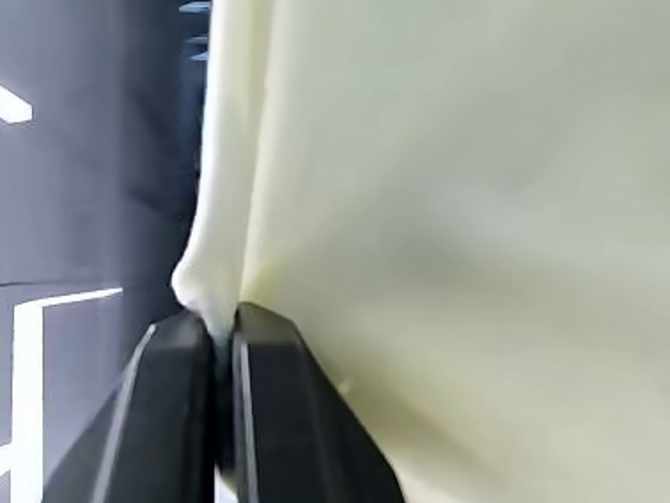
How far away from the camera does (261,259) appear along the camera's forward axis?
0.294ft

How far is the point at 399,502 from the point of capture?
0.194 ft

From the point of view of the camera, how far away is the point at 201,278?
80 millimetres

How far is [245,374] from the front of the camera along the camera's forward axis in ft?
0.223

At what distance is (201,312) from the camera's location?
0.256 feet

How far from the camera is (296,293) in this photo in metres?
0.092
